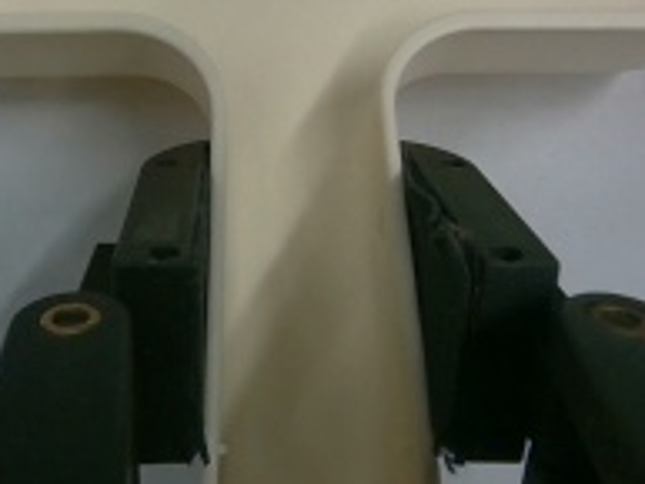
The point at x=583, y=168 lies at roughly 14.2 cm from the camera.
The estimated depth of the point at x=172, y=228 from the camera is 7.6 cm.
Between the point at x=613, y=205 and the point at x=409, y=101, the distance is 4.3 cm.
